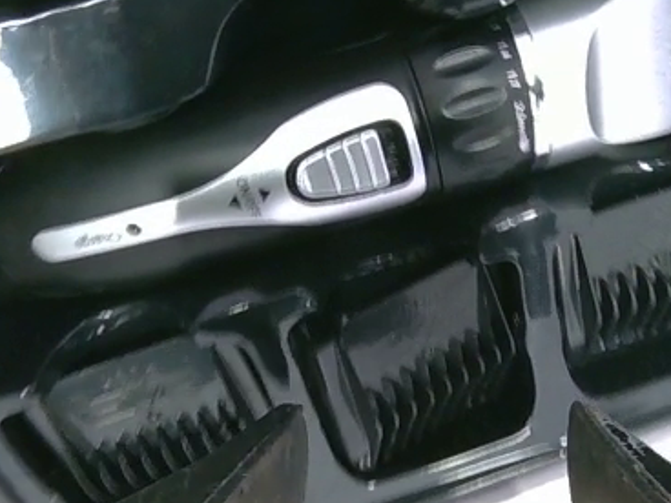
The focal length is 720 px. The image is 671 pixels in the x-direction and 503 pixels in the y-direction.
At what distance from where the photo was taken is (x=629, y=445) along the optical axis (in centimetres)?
10.5

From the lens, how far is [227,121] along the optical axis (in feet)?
0.444

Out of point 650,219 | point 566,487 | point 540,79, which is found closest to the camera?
point 540,79

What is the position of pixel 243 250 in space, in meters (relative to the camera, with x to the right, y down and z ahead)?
(-0.018, 0.000, 0.148)

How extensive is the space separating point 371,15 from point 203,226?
50mm

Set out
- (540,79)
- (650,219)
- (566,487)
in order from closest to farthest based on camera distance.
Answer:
(540,79) < (650,219) < (566,487)

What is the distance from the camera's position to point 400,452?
17.4cm

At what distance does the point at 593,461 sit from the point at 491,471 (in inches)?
2.62

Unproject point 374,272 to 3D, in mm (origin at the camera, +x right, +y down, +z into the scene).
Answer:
(9, 5, 153)

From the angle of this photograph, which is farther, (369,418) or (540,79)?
(369,418)

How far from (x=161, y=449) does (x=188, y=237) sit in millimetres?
55

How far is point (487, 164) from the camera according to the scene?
14.3 cm

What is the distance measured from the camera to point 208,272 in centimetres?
15.3

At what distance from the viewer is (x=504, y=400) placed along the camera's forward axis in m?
0.173

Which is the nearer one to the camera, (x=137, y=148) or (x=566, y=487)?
(x=137, y=148)

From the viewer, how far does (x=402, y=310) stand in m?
0.156

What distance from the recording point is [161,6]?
122 millimetres

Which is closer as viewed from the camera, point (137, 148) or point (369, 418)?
point (137, 148)

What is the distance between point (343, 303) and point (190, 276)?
3.2cm

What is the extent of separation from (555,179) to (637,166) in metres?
0.021

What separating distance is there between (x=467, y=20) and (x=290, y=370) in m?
0.080

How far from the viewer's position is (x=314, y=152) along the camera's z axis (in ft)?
0.447

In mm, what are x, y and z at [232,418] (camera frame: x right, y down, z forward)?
(-23, 38, 166)
